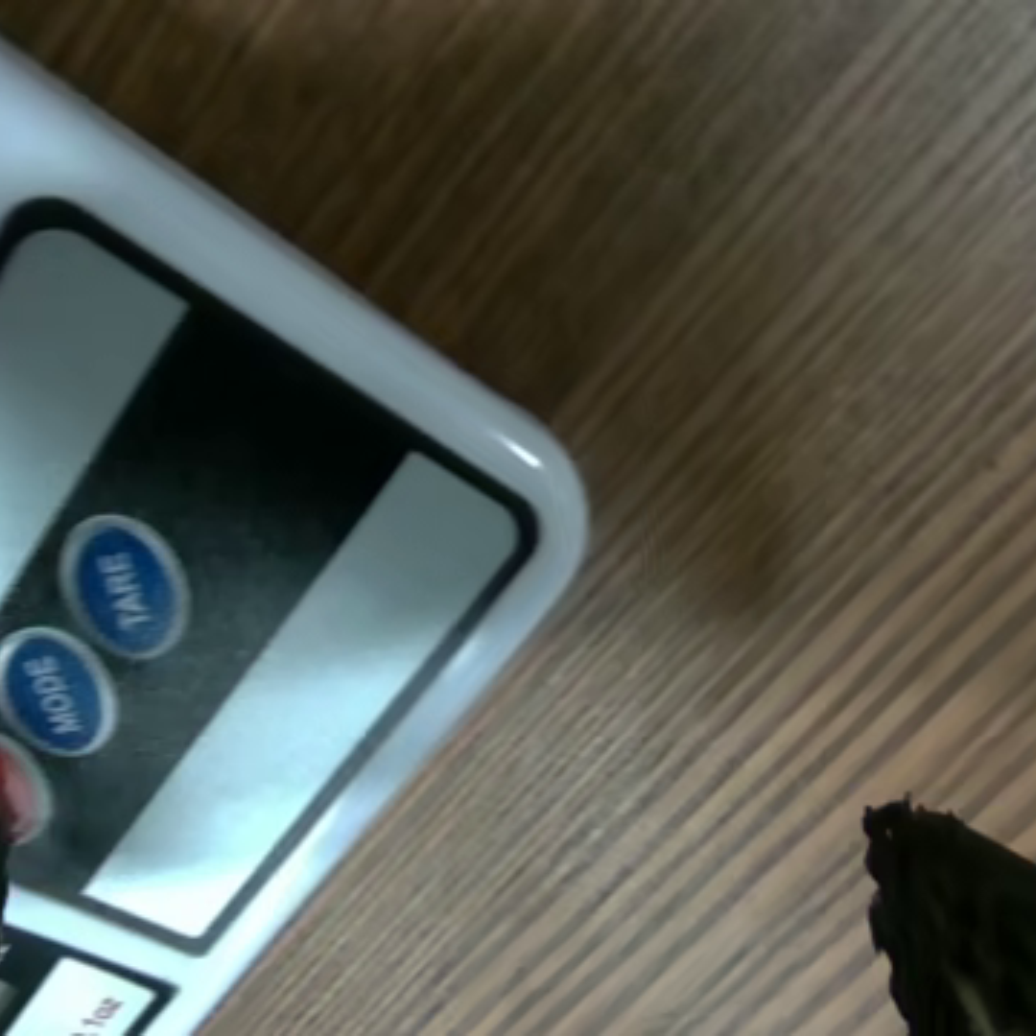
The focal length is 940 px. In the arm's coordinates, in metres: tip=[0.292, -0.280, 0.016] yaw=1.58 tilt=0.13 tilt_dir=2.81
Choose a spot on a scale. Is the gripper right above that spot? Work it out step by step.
Scale: at (27, 502)
Where the gripper would land: (443, 718)
Offset right in the picture ~ -0.039 m
Offset up in the picture ~ 0.036 m
Picture right, in the arm's axes = (cos(yaw), sin(yaw)) = (cos(1.58), sin(1.58)) = (-0.009, 1.000)
Picture up, in the arm's axes = (-sin(yaw), cos(yaw)) = (-1.000, -0.009)
Move = offset right * picture right + offset up * picture up = -0.039 * (-0.009, 1.000) + 0.036 * (-1.000, -0.009) = (-0.036, -0.039) m
Target = tip + move = (0.292, -0.280) + (-0.036, -0.039) = (0.256, -0.319) m
Length of the move = sqrt((-0.036)**2 + (-0.039)**2) = 0.053 m
Lined up (within 0.02 m)? 0.053 >= 0.02, so no
